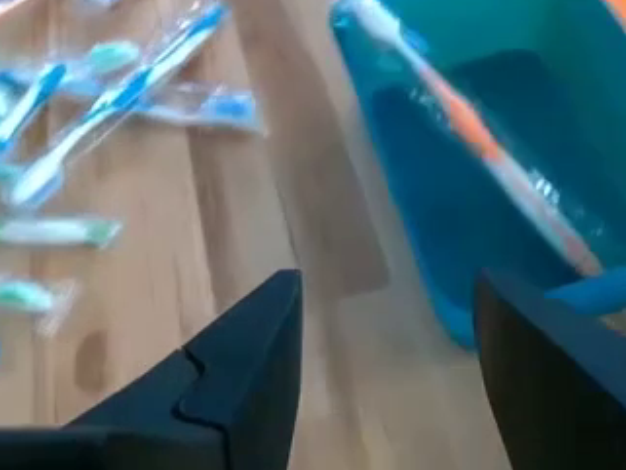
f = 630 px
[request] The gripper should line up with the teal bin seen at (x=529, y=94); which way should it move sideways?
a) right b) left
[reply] a
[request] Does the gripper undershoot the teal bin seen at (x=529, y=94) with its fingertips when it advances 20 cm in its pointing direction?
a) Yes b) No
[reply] a
